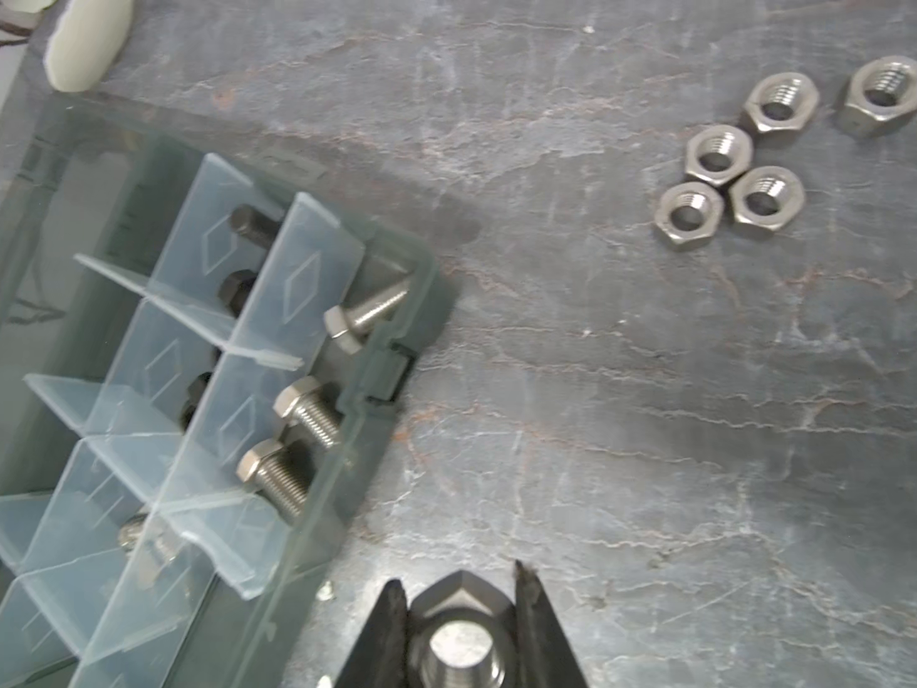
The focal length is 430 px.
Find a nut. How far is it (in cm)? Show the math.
Pixel: (885, 92)
Endpoints: (854, 74), (909, 119)
Apparent size = √((909 - 854)² + (119 - 74)²) = 71 px
Real size ≈ 2.5 cm
Distance = focal length · real size / apparent size = 430 · 2.5 / 71 = 15.1 cm
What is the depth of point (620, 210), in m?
0.198
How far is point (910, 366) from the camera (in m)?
0.155
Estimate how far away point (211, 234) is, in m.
0.221
